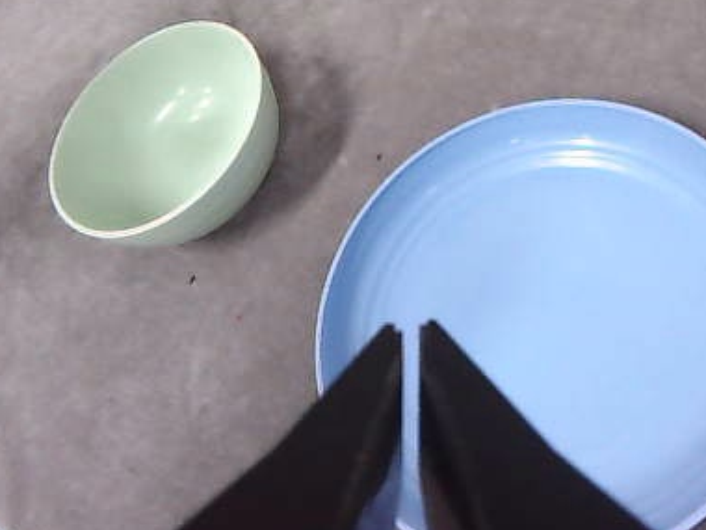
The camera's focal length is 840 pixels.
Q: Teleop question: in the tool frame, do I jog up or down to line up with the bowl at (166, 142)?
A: down
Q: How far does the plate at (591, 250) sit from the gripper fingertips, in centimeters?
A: 25.8 centimeters
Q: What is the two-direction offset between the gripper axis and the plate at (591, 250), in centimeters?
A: right: 8.1 centimeters; down: 10.2 centimeters
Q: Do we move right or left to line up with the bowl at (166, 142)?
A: left
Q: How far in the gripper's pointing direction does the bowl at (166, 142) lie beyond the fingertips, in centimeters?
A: 37.2 centimeters
